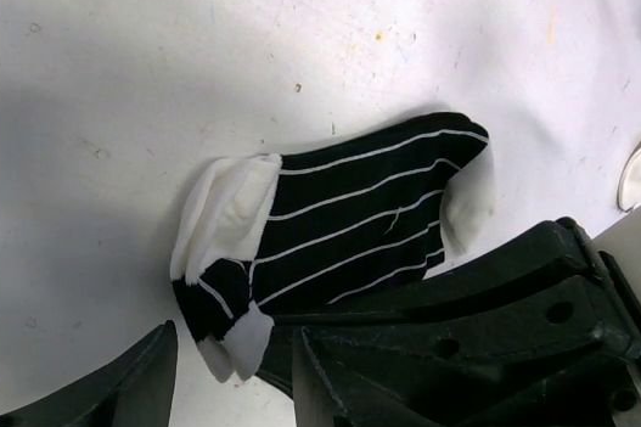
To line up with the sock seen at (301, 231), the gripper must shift right.
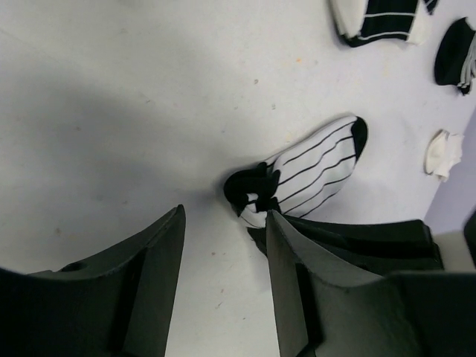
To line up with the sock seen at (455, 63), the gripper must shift right.
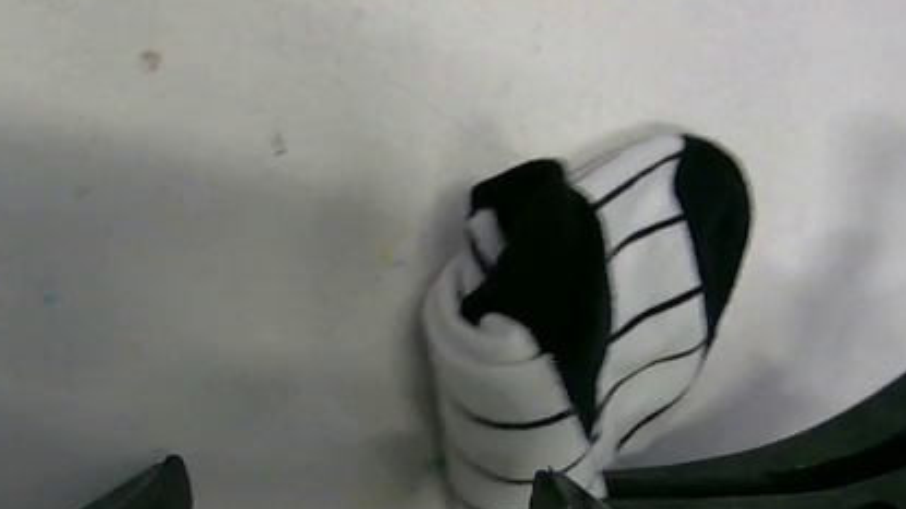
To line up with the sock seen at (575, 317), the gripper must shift right.
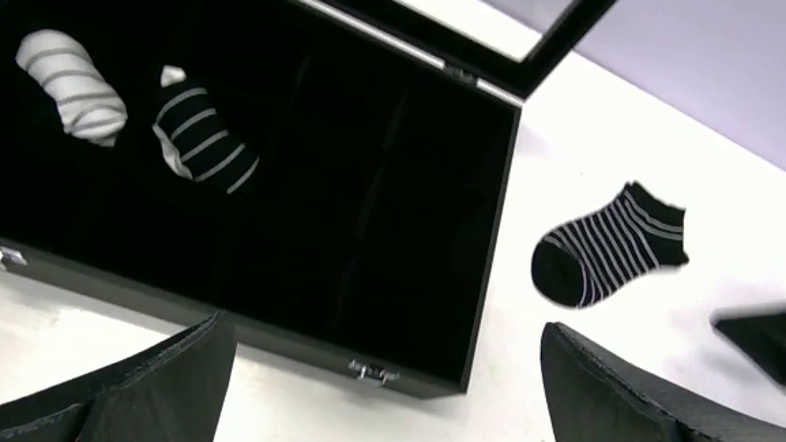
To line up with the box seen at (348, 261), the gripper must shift left.
